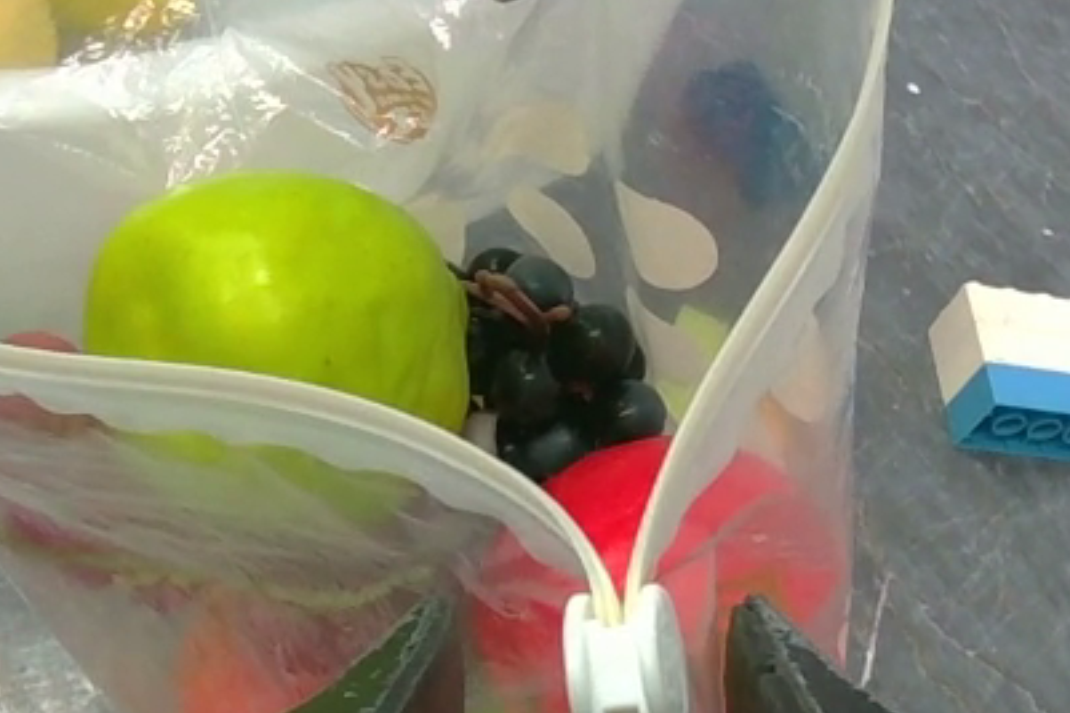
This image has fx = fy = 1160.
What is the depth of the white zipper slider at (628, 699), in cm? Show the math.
Physical span ≈ 1.3 cm
Edge pixels: (569, 707), (688, 692)
Span in the image = √((688 - 569)² + (707 - 692)²) = 120 px
Depth = focal length × physical span / span in the image = 1160 × 1.3 / 120 = 12.6 cm
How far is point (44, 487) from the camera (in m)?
0.15
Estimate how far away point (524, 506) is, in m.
0.13
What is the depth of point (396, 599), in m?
0.16
